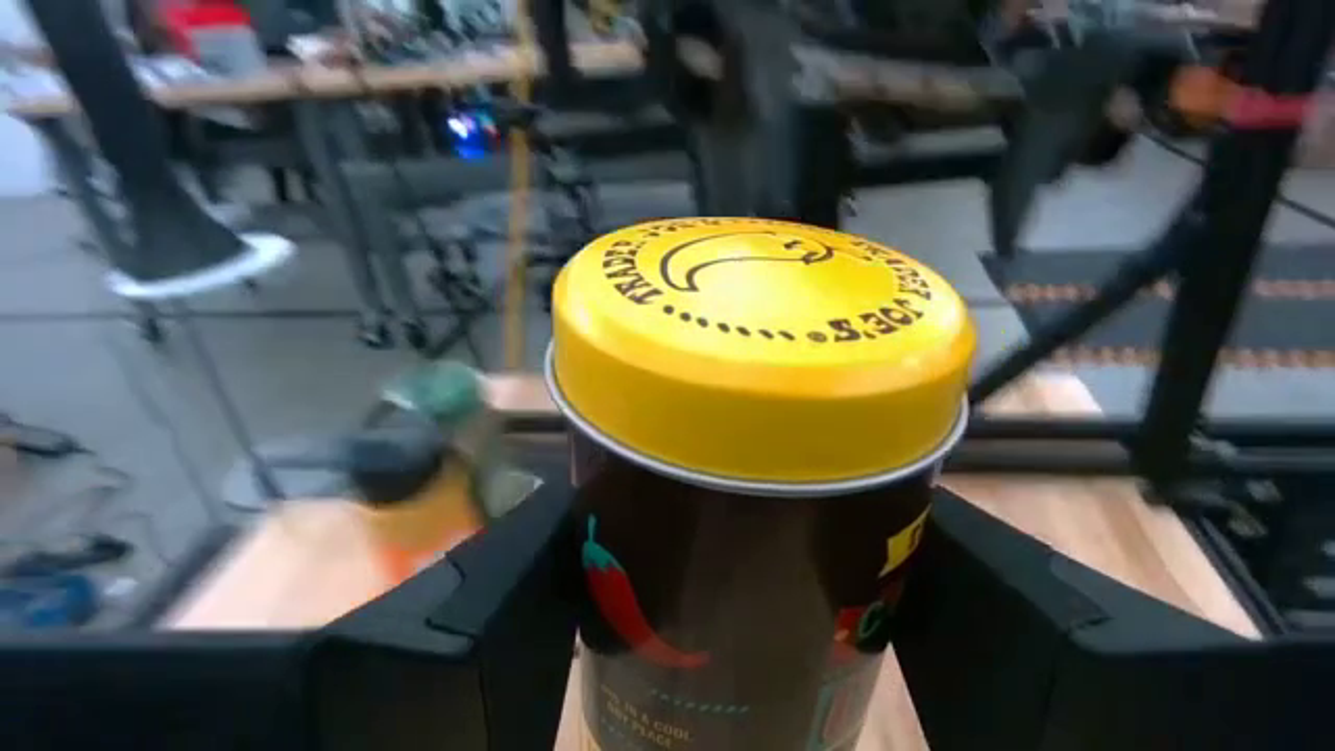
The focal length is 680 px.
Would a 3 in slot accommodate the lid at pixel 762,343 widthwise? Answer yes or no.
Yes.
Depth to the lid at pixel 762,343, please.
The distance between the lens and the lid at pixel 762,343 is 2.4 in.
